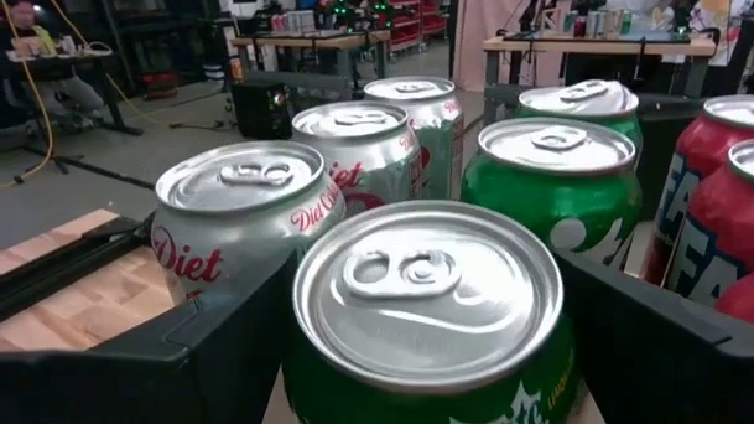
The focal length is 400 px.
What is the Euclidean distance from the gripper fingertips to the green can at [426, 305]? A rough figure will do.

Distance is 3 centimeters.

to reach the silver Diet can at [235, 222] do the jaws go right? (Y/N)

N

